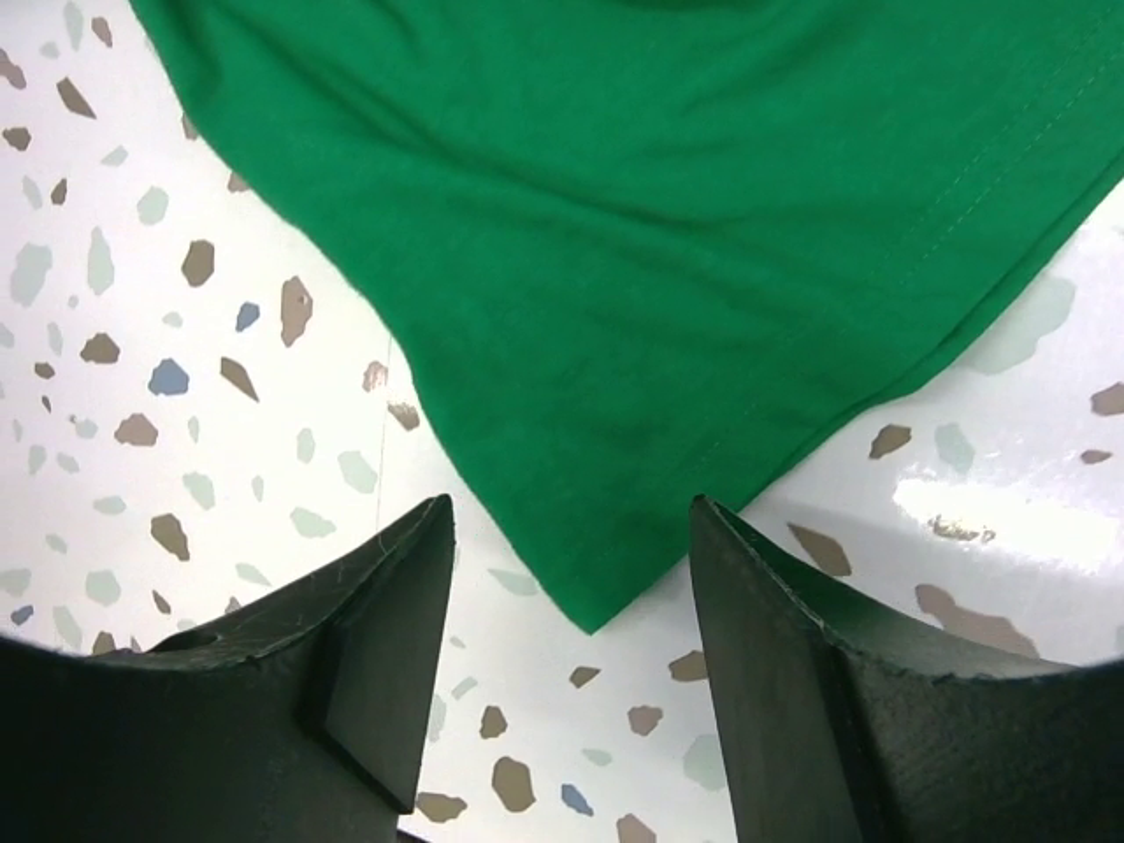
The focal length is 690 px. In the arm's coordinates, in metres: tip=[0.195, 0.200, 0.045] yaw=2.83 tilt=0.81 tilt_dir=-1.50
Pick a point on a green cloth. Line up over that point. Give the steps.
Green cloth: at (654, 236)
Where the gripper would land: (614, 486)
Error right in the picture ~ 0.011 m
Error up in the picture ~ 0.061 m
Picture right, in the arm's axes = (cos(yaw), sin(yaw)) = (cos(2.83), sin(2.83)) = (-0.952, 0.307)
Picture up, in the arm's axes = (-sin(yaw), cos(yaw)) = (-0.307, -0.952)
Move = error right * picture right + error up * picture up = 0.011 * (-0.952, 0.307) + 0.061 * (-0.307, -0.952) = (-0.029, -0.055) m
Target = tip + move = (0.195, 0.200) + (-0.029, -0.055) = (0.166, 0.145) m
Length of the move = sqrt((-0.029)**2 + (-0.055)**2) = 0.062 m
Lined up to begin with (within 0.02 m)? 0.062 >= 0.02, so no
